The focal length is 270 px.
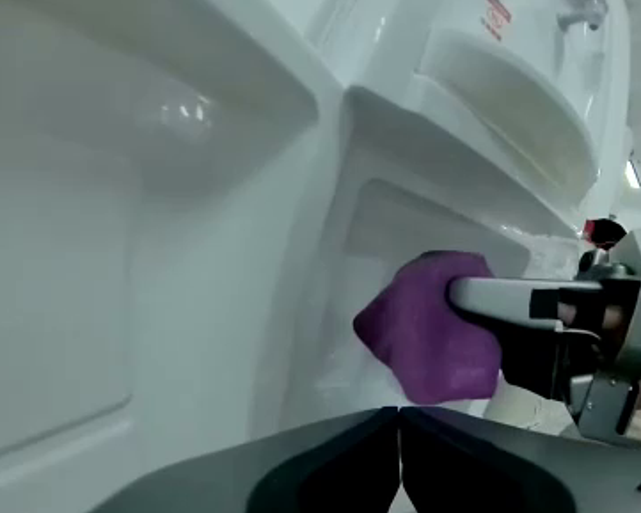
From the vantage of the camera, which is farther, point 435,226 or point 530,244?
point 530,244

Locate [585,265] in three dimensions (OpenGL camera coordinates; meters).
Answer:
(0.202, -0.003, -0.143)

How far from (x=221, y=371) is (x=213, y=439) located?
0.049 meters

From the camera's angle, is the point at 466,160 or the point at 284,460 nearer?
the point at 284,460

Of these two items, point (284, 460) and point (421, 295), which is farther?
point (421, 295)

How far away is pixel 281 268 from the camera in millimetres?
131

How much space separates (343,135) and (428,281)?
0.112 meters

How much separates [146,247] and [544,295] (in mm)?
208

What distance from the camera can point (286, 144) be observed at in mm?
119

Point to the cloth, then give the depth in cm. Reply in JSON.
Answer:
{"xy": [425, 327], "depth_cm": 16.3}

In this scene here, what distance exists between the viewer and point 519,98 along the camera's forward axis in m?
0.118

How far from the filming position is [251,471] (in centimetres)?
6.3

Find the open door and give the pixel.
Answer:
(38,290)

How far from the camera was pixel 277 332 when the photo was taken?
14.1 centimetres

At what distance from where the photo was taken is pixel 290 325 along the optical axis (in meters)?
0.145

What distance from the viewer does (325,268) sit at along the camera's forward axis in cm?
17.2

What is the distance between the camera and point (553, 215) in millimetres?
182

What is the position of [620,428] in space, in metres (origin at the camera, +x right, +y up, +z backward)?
(0.186, -0.113, -0.081)

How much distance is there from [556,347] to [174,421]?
9.89 inches
